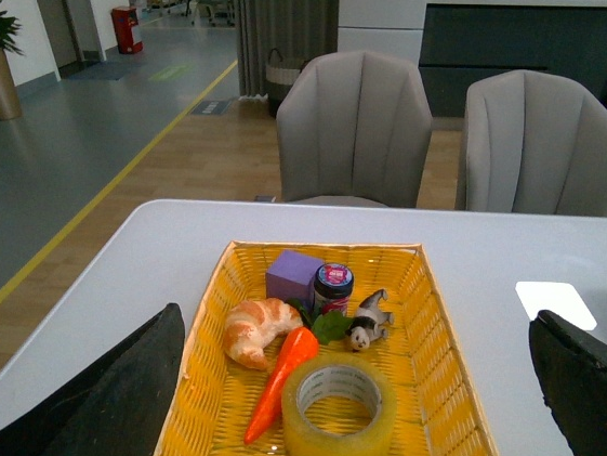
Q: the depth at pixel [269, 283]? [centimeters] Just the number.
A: 54
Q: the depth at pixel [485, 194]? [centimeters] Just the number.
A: 105
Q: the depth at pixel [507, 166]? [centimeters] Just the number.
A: 110
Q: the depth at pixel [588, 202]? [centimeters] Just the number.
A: 111
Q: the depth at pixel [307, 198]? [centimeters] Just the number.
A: 143
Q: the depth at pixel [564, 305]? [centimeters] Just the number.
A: 60
